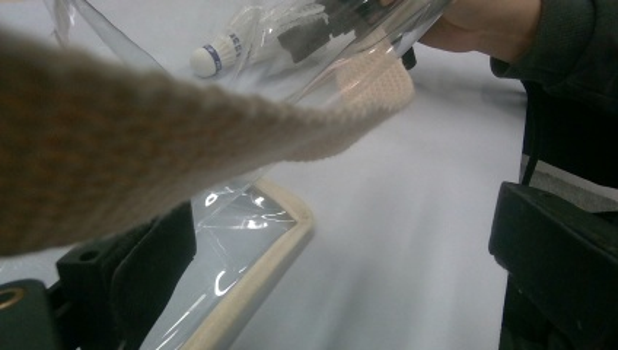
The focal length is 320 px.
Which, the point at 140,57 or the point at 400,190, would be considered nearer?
the point at 400,190

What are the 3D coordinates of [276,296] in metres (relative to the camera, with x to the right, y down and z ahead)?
(-0.016, 0.058, 0.151)

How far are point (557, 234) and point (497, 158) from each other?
0.773 feet

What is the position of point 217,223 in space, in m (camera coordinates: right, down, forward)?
(-0.049, 0.026, 0.170)

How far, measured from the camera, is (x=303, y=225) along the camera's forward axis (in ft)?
0.574

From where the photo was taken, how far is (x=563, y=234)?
0.065m

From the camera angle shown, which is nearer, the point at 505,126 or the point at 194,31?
the point at 505,126

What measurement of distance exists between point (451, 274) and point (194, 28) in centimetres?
36.3

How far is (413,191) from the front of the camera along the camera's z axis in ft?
0.734

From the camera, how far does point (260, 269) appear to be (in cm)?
15.0

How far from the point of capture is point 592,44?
27.8 centimetres

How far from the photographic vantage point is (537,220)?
2.74 inches

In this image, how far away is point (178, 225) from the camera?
0.272 feet

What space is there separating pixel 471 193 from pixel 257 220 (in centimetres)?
16.0

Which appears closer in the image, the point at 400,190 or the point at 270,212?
the point at 270,212

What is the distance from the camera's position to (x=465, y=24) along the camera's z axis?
0.290 metres

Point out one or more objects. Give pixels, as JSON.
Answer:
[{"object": "cream woven strap", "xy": [145, 137]}]

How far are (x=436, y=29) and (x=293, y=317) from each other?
292 mm
